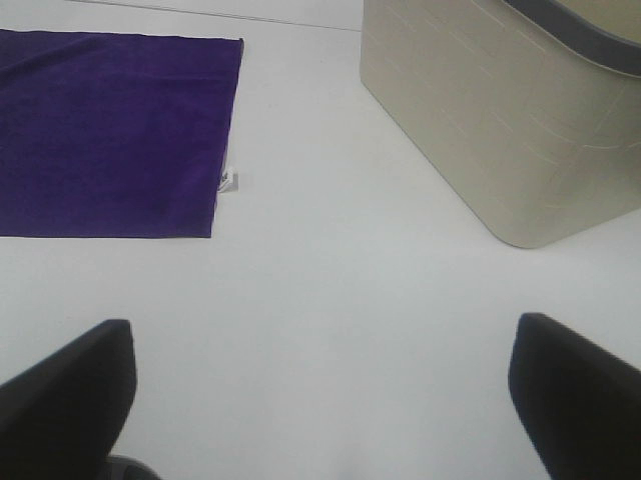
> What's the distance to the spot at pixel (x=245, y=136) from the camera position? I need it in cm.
About 52.9 centimeters.
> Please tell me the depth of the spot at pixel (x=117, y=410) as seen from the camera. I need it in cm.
About 11.0 centimeters.
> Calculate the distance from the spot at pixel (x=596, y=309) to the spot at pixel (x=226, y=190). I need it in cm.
About 33.6 centimeters.
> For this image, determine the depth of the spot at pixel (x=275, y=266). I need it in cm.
About 42.3 centimeters.
